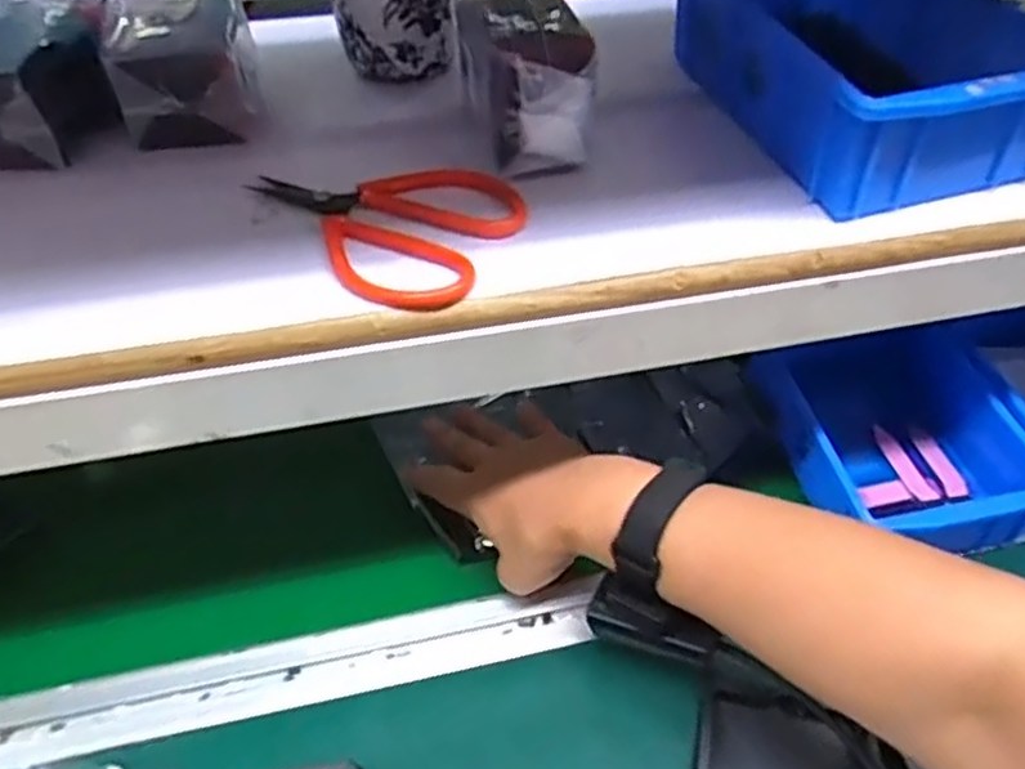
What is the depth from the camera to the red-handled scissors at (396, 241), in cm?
38.9
